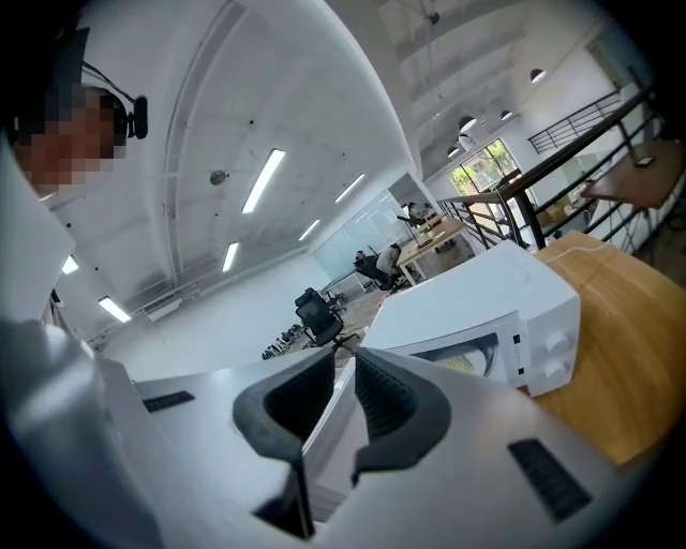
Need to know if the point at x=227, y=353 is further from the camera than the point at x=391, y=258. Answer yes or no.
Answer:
yes
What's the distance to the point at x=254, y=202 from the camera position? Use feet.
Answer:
around 7.4 ft
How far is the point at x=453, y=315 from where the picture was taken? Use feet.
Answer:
around 0.9 ft
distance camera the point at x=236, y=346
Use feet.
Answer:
around 12.8 ft
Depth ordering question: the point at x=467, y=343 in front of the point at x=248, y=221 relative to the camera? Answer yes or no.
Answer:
yes
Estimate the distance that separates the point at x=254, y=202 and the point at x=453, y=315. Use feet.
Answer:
around 9.3 ft
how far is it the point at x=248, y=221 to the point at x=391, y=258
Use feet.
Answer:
around 12.3 ft
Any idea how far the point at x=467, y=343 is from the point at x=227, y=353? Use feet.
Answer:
around 17.4 ft
